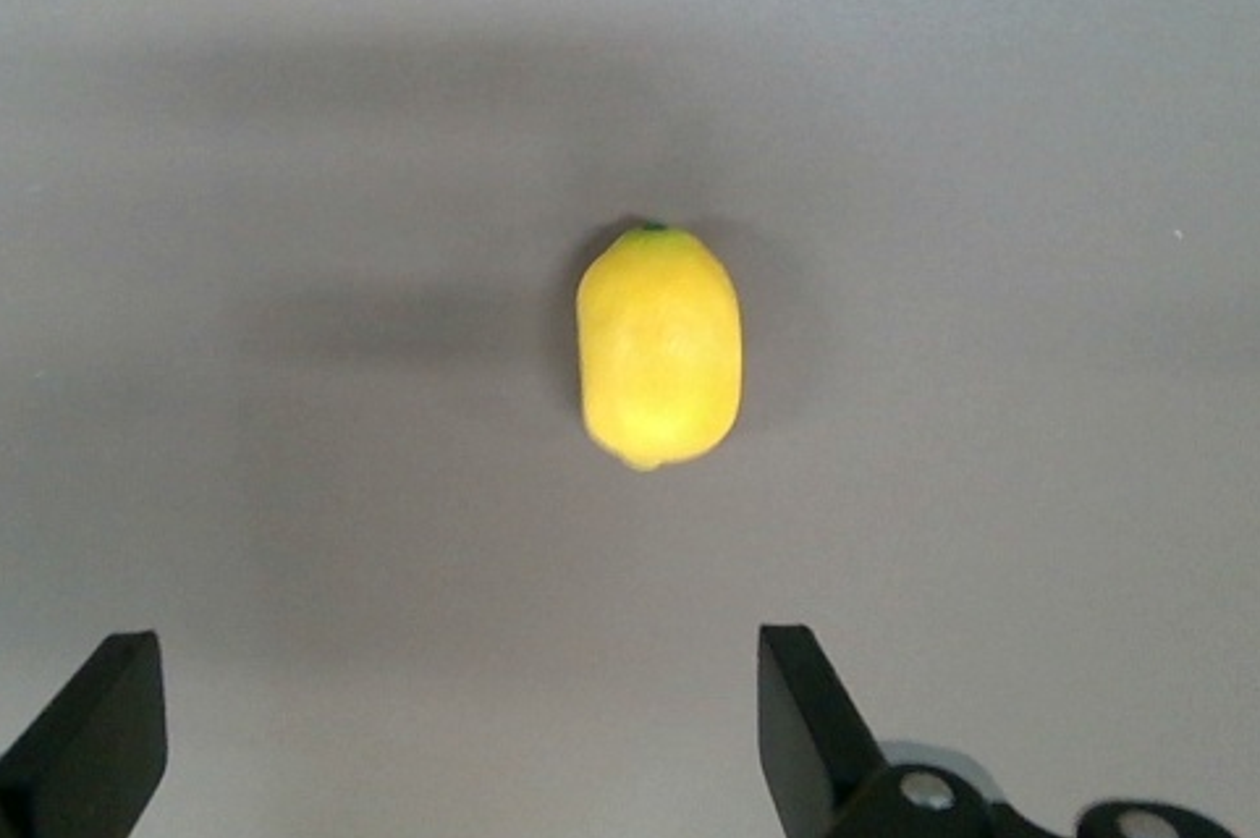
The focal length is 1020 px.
Prompt: is the lemon at [658, 299] thinner than 0.04m across
Format: JSON
Response: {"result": false}

Prompt: The lemon at [658, 299], length end to end, in meters? Format: JSON
Response: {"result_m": 0.086}

Prompt: How far is the lemon at [658, 299] from me, looking through this camera, in meters? Format: JSON
Response: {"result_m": 0.352}

